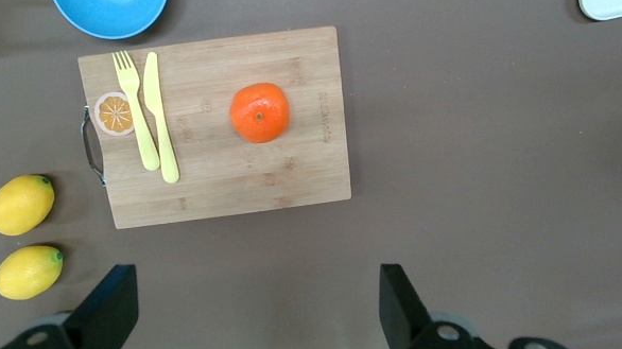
Question: Gripper needs to line up with the cutting board seen at x=231, y=176. Right or left?
Answer: left

Question: Would moving right or moving left take the gripper away from the orange seen at x=259, y=107?
Answer: right

Question: Please state whether the orange seen at x=259, y=107 is down or up from the cutting board seen at x=231, y=176 in the image frame.
Answer: up

